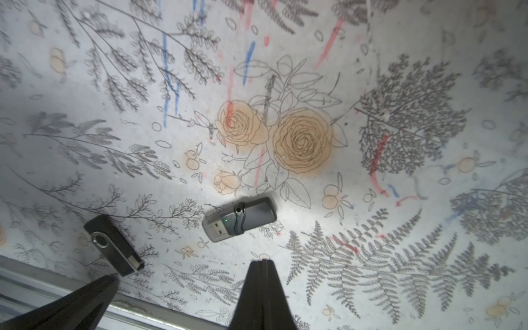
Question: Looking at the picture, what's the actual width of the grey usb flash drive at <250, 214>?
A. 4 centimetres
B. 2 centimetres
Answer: B.

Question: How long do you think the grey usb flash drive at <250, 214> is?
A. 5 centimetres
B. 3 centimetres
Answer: A.

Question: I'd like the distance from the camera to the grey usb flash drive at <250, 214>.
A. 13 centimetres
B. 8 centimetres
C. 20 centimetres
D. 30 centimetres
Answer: A.

